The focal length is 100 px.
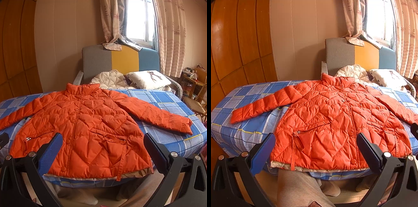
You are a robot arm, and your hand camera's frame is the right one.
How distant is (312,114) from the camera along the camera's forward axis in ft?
1.279

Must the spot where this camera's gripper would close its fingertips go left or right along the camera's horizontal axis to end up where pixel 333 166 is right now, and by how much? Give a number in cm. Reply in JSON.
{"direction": "right", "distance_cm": 5.0}

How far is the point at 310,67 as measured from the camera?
63.79 inches

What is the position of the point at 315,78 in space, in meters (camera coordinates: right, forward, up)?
(0.010, 1.730, 0.446)

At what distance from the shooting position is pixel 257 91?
64.2 cm

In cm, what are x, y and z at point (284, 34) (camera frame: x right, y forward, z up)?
(-50.1, 129.6, 115.8)

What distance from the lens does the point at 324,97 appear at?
18.08 inches

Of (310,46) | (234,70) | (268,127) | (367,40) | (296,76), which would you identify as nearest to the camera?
(268,127)

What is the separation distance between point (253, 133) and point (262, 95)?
33.1cm

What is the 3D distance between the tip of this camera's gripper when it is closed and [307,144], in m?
0.169

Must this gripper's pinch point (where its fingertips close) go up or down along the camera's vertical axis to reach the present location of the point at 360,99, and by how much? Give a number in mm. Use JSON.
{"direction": "up", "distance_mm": 60}

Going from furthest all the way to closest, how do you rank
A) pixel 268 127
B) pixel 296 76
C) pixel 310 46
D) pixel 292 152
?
pixel 296 76 → pixel 310 46 → pixel 268 127 → pixel 292 152

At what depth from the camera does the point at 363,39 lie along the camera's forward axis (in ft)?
3.425

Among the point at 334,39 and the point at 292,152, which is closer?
the point at 292,152

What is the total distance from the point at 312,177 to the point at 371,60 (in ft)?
4.659

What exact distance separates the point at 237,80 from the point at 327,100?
1058 mm

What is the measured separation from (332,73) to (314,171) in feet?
3.916

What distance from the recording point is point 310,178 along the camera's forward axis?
27.6 cm

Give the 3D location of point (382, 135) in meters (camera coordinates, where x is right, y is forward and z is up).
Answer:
(0.240, 0.270, -0.110)

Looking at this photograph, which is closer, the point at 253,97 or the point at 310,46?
the point at 253,97

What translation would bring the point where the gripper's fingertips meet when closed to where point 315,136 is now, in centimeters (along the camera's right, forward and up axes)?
(0.3, 16.6, -6.5)

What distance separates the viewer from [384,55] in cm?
101.5

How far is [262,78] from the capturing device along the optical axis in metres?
1.336

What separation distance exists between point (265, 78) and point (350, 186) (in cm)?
171.9

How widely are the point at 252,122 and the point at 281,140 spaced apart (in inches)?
8.86

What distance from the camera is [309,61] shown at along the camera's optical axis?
1.551 meters
